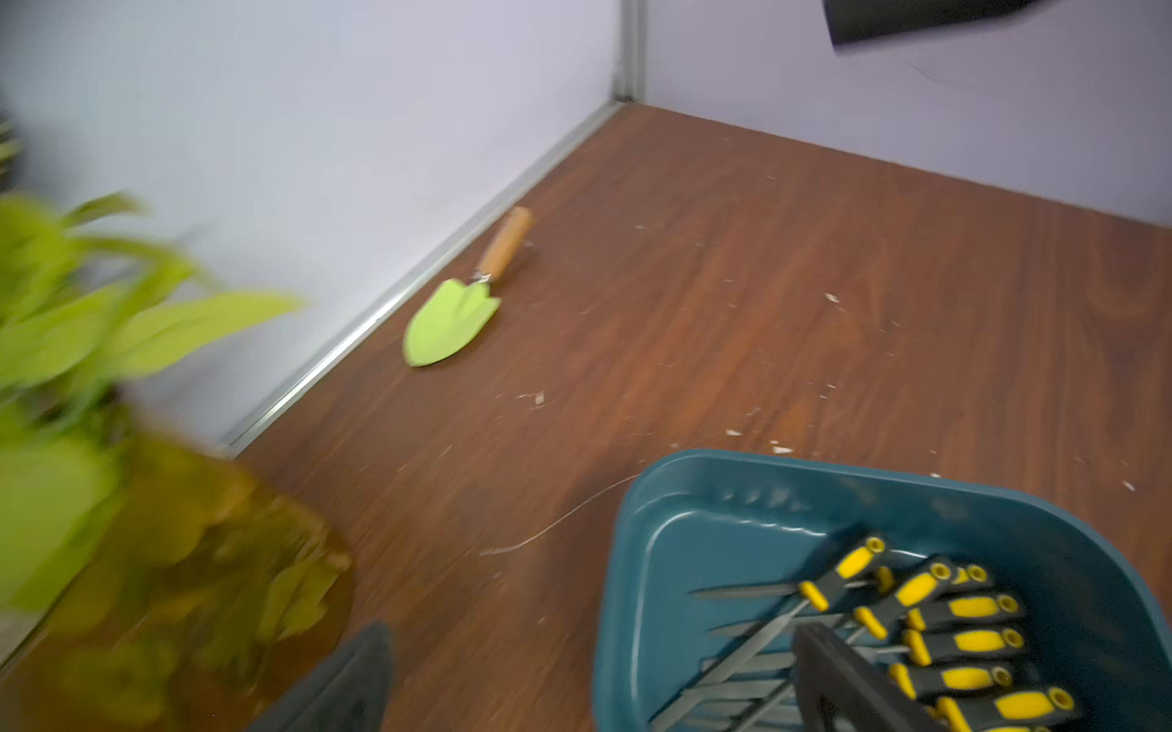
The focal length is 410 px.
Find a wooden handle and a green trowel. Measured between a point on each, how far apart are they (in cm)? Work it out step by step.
Wooden handle: pixel (519, 222), depth ≈ 42.5 cm
Green trowel: pixel (458, 308), depth ≈ 40.3 cm
Difference in the image plane ≈ 10.5 cm
Depth difference = 42.5 - 40.3 = 2.2 cm
Distance = sqrt(difference in the image plane^2 + depth difference^2) = sqrt(10.5^2 + 2.2^2) = 10.7 cm
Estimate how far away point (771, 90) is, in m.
0.514
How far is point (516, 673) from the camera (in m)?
0.252
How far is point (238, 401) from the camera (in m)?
0.384
